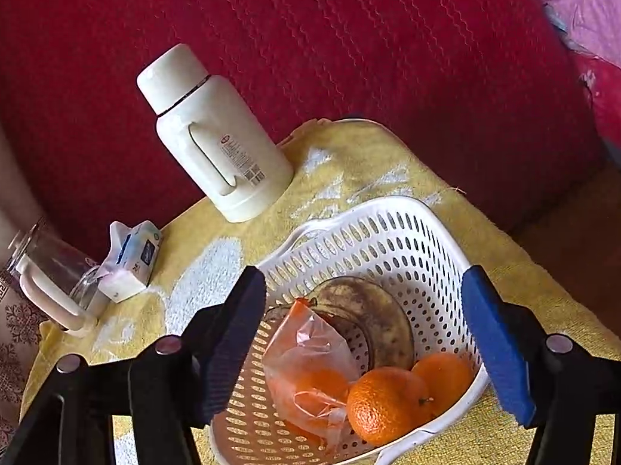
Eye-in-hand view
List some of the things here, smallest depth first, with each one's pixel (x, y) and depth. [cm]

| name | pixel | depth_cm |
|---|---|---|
| orange fruit | [386, 403] | 13.6 |
| orange fruit | [306, 398] | 16.1 |
| orange fruit | [447, 376] | 16.5 |
| clear plastic bag | [309, 369] | 17.5 |
| brown banana | [385, 326] | 21.3 |
| white thermos bottle | [203, 121] | 41.3 |
| tissue pack | [127, 269] | 45.8 |

